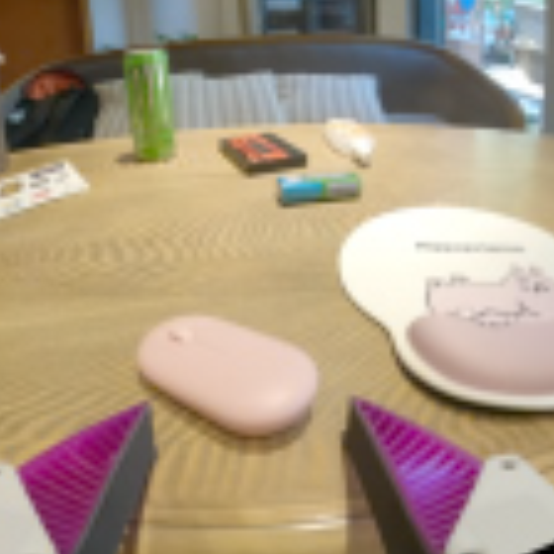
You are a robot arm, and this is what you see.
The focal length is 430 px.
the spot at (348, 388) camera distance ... 227 mm
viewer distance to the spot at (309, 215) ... 396 mm
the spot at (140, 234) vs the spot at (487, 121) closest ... the spot at (140, 234)
